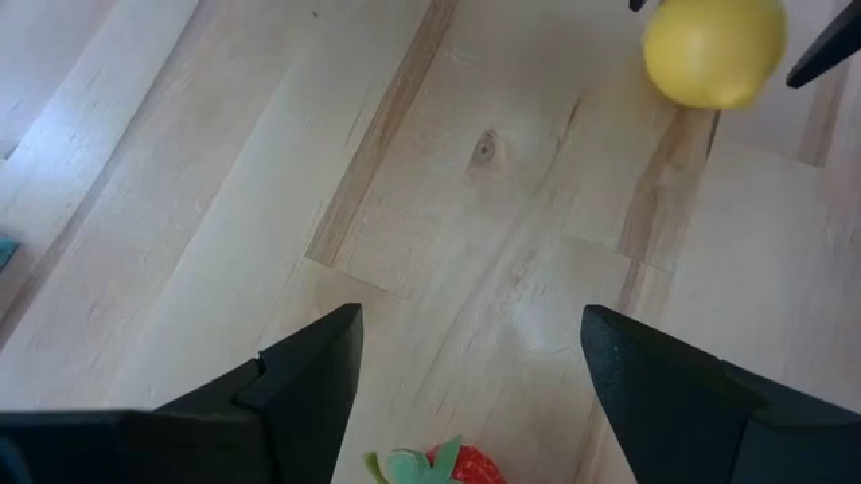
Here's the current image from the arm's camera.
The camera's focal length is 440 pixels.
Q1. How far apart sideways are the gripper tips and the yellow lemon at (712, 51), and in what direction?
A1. 86 mm to the right to line up with the yellow lemon at (712, 51).

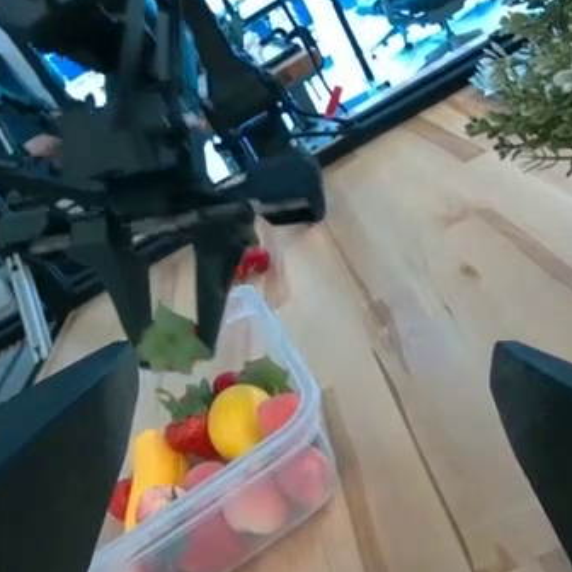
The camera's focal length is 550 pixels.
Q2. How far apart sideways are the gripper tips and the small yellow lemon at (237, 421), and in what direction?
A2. 35 mm to the left to line up with the small yellow lemon at (237, 421).

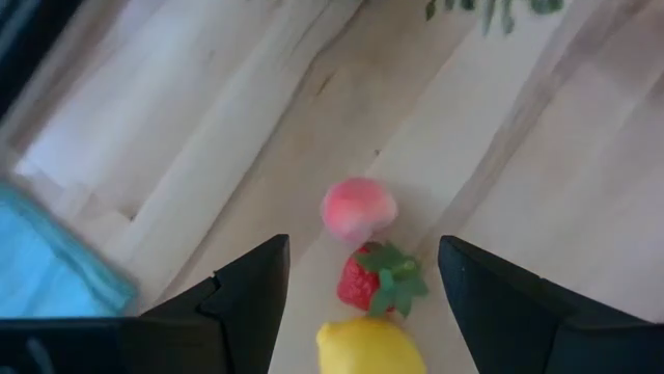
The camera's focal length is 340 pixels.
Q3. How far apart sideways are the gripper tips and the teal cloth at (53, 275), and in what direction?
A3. 166 mm to the left to line up with the teal cloth at (53, 275).

